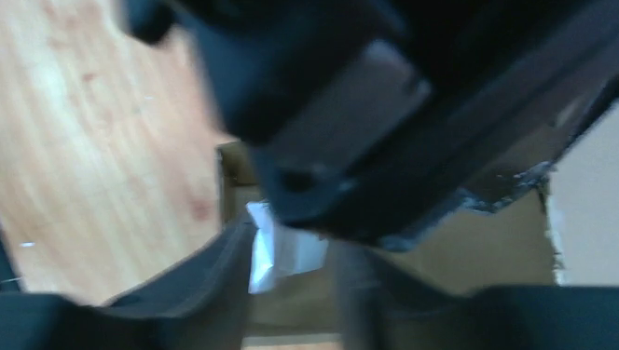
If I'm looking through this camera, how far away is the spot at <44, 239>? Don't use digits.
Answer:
two hundred forty-four millimetres
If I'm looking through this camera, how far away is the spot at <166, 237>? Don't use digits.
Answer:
two hundred sixty-one millimetres
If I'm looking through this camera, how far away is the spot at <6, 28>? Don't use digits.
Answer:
two hundred eighty-six millimetres
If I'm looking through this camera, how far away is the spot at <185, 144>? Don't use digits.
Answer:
two hundred eighty-six millimetres
